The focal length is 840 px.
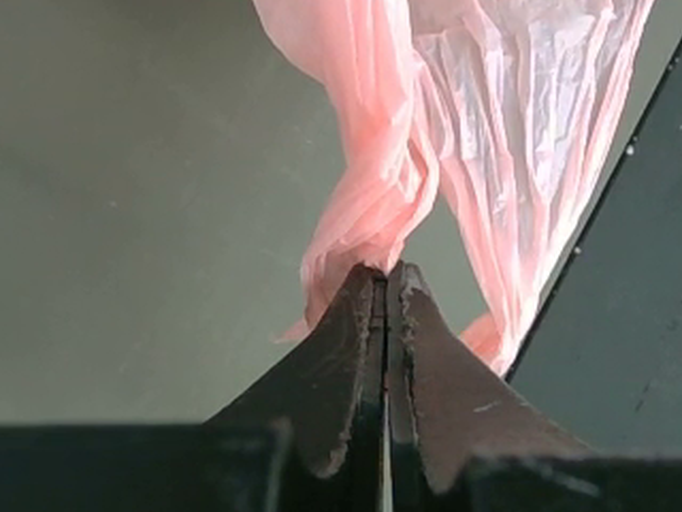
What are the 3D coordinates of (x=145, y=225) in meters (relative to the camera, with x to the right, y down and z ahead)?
(-0.066, -0.011, 0.284)

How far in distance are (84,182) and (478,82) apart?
0.497 feet

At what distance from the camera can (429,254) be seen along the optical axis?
12.88 inches

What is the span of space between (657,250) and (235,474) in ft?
1.196

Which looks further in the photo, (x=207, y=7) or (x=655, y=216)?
(x=655, y=216)

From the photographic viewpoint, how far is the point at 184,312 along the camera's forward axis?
0.953 ft

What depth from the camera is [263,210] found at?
0.300 metres

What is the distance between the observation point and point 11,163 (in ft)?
0.877

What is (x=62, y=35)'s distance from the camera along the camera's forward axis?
27.1 centimetres

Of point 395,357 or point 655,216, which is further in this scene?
point 655,216

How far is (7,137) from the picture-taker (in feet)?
0.874

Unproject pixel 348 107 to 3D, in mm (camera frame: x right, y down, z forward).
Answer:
(1, -24, 133)

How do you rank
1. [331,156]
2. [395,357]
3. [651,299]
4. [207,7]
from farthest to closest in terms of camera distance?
[651,299]
[331,156]
[207,7]
[395,357]

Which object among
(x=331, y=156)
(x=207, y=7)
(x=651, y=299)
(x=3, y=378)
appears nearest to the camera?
(x=3, y=378)

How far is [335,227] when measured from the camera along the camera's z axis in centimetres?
13.4

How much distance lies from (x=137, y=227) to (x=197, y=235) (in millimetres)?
20

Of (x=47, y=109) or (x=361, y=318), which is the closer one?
(x=361, y=318)

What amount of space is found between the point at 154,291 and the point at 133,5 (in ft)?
0.319

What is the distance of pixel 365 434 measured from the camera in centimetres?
8.3

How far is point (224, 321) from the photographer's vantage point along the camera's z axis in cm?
29.6

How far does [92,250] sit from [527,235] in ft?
0.532

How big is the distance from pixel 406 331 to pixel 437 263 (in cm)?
21.8

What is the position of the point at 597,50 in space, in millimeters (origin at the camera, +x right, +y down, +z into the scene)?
(59, -47, 186)
